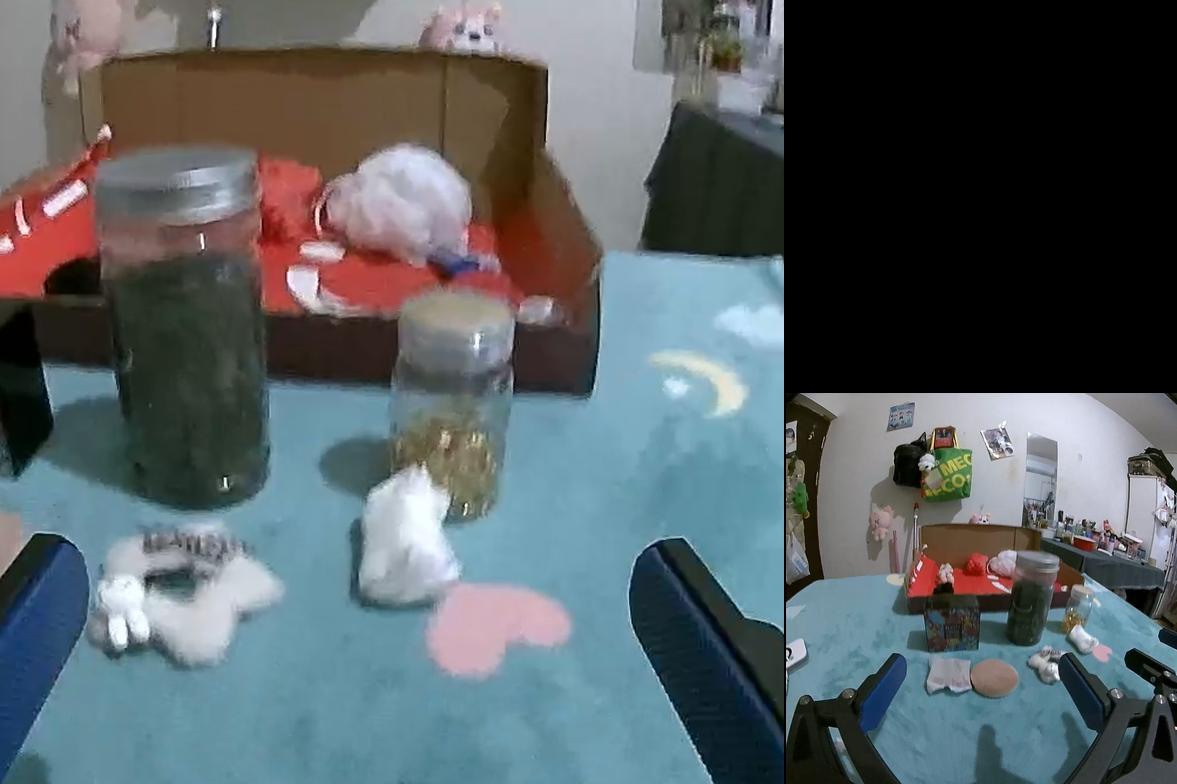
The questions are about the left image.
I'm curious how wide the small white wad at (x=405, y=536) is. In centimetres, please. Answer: 2.8 cm
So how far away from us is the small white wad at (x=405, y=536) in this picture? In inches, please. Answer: Estimated at 8.7 in.
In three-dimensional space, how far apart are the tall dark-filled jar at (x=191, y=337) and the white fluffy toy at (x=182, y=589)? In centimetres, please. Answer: My estimate is 8.1 cm.
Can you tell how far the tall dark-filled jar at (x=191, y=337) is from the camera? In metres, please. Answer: That's 0.230 m.
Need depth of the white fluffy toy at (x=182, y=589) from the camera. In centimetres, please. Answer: Approximately 21.3 cm.
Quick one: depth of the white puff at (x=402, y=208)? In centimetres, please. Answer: Approximately 47.0 cm.
